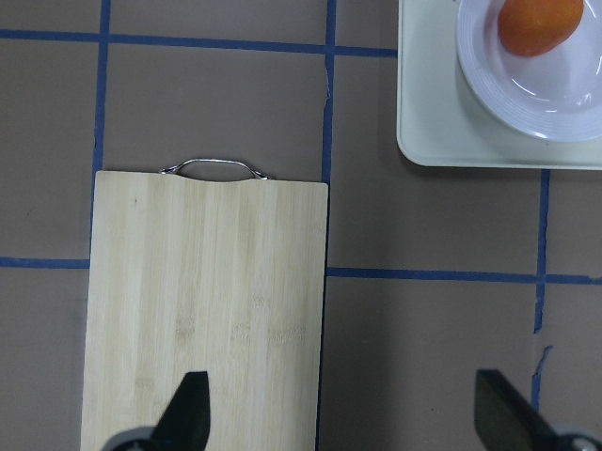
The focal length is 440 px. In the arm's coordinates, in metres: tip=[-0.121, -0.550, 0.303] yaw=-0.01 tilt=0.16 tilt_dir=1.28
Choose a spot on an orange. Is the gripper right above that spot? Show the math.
Orange: at (531, 25)
Where the gripper would land: (305, 294)
Error right in the image ≈ 0.225 m
Error up in the image ≈ 0.260 m
Image right, in the arm's axes = (cos(yaw), sin(yaw)) = (cos(-0.01), sin(-0.01)) = (1.000, -0.010)
Image up, in the arm's axes = (-sin(yaw), cos(yaw)) = (0.010, 1.000)
Move = error right × image right + error up × image up = 0.225 × (1.000, -0.010) + 0.260 × (0.010, 1.000) = (0.228, 0.258) m
Target = tip + move = (-0.121, -0.550) + (0.228, 0.258) = (0.107, -0.292) m
Length of the move = √(0.228² + 0.258²) = 0.344 m
Lined up (within 0.02 m)? 0.344 ≥ 0.02, so no
